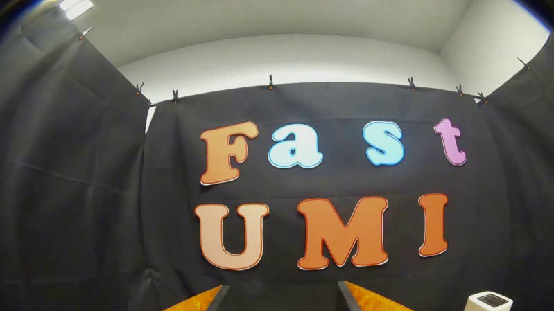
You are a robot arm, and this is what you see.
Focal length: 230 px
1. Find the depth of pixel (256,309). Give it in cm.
71.3 centimetres.
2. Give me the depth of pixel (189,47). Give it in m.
2.301 metres.
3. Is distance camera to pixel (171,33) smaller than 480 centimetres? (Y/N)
Y.
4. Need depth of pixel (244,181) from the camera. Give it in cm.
95.0 centimetres.
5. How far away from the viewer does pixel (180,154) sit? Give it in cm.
105.9 centimetres.
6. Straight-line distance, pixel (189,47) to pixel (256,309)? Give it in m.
2.957 metres.
